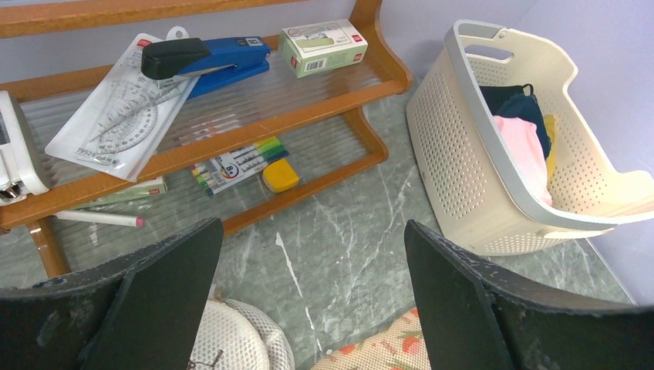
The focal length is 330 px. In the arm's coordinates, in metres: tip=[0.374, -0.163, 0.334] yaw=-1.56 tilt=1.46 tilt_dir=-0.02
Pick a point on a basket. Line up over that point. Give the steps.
Basket: pixel (493, 219)
Going straight down, the gripper lands at: (254, 327)
Gap right in the picture ≈ 0.303 m
Gap up in the picture ≈ 0.146 m
Picture right, in the arm's axes = (cos(yaw), sin(yaw)) = (cos(-1.56), sin(-1.56)) = (0.011, -1.000)
Picture up, in the arm's axes = (-sin(yaw), cos(yaw)) = (1.000, 0.011)
Move = gap right × picture right + gap up × picture up = 0.303 × (0.011, -1.000) + 0.146 × (1.000, 0.011) = (0.149, -0.301) m
Target = tip + move = (0.374, -0.163) + (0.149, -0.301) = (0.523, -0.464) m
Length of the move = √(0.149² + (-0.301)²) = 0.336 m
Lined up to begin with (within 0.02 m)? 0.336 ≥ 0.02, so no
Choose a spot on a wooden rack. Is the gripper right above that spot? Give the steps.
Wooden rack: pixel (28, 19)
Going straight down, the gripper lands at: (254, 327)
Gap right in the picture ≈ -0.175 m
Gap up in the picture ≈ 0.126 m
Picture right, in the arm's axes = (cos(yaw), sin(yaw)) = (cos(-1.56), sin(-1.56)) = (0.011, -1.000)
Picture up, in the arm's axes = (-sin(yaw), cos(yaw)) = (1.000, 0.011)
Move = gap right × picture right + gap up × picture up = -0.175 × (0.011, -1.000) + 0.126 × (1.000, 0.011) = (0.124, 0.176) m
Target = tip + move = (0.374, -0.163) + (0.124, 0.176) = (0.498, 0.013) m
Length of the move = √(0.124² + 0.176²) = 0.215 m
Lined up (within 0.02 m)? 0.215 ≥ 0.02, so no
